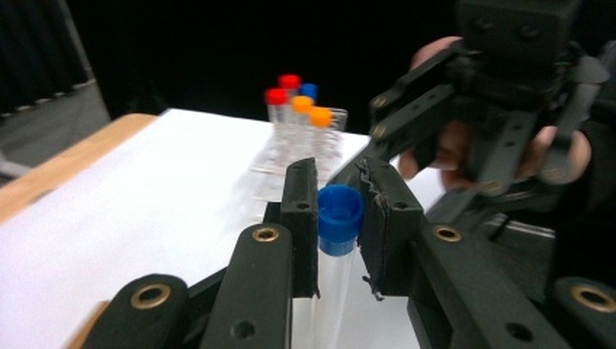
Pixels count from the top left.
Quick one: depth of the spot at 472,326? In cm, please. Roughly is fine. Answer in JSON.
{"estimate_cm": 5}
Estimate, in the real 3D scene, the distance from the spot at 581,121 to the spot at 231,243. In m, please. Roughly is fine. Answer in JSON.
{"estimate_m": 0.29}
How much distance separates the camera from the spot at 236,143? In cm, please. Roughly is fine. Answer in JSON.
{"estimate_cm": 49}
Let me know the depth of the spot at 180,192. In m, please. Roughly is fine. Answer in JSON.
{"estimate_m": 0.39}
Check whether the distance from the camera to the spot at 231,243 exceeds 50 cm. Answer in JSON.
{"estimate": false}
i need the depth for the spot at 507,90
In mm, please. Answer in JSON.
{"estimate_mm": 153}
